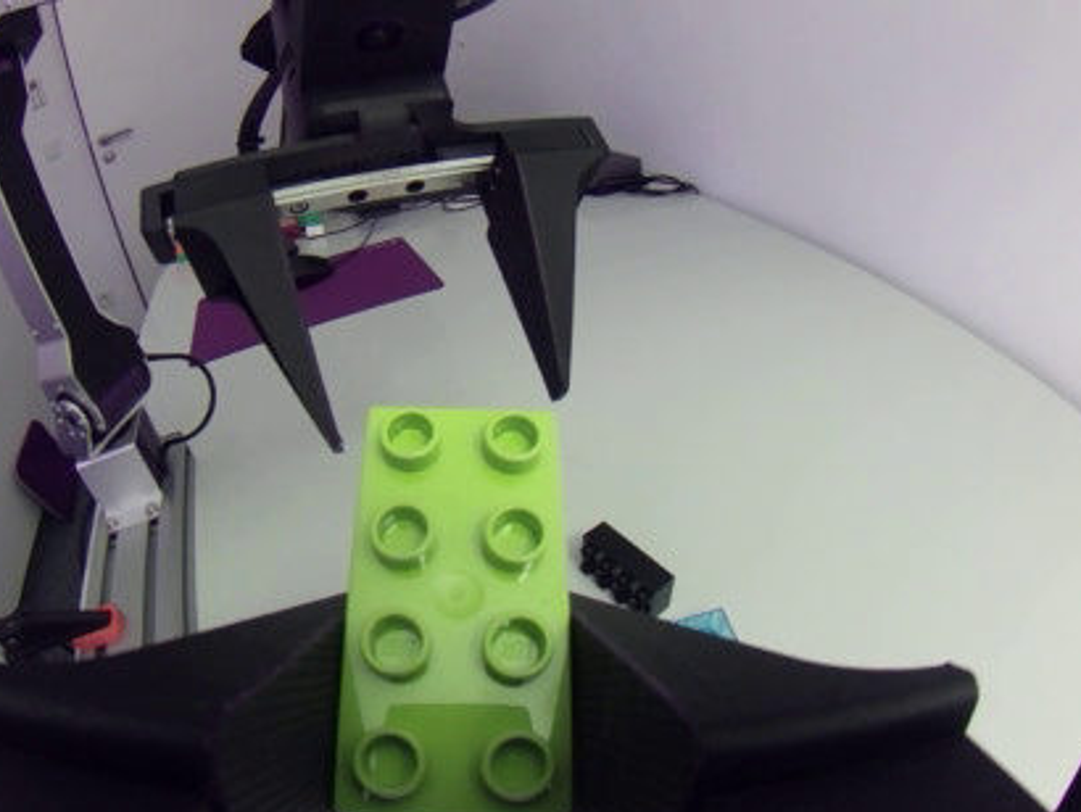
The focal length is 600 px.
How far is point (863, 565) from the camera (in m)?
0.340
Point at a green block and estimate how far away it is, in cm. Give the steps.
Pixel: (454, 657)
Opposite edges: (346, 614), (568, 614)
Apparent size = 568 − 346 = 222 px
Real size ≈ 3.3 cm
Distance from the camera = focal length × real size / apparent size = 600 × 3.3 / 222 = 8.9 cm
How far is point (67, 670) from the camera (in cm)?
4.5
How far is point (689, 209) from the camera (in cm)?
90.9
